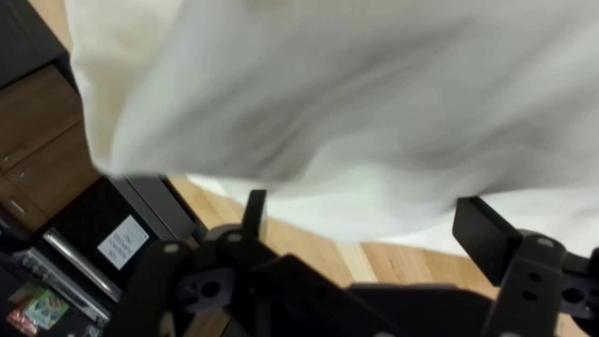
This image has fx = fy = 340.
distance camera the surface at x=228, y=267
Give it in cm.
The distance from the camera to the surface at x=228, y=267 is 10.8 centimeters.

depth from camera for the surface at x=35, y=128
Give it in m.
Along the camera's viewing axis, the surface at x=35, y=128 is 1.974 meters out.

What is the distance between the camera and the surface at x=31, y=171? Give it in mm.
Looking through the camera, the surface at x=31, y=171 is about 1948 millimeters away.

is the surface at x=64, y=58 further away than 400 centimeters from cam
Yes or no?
No

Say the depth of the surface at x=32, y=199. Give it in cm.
The surface at x=32, y=199 is at a depth of 194.6 centimeters.

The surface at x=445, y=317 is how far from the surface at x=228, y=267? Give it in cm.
Taking depth into account, the surface at x=228, y=267 and the surface at x=445, y=317 are 6.3 centimeters apart.

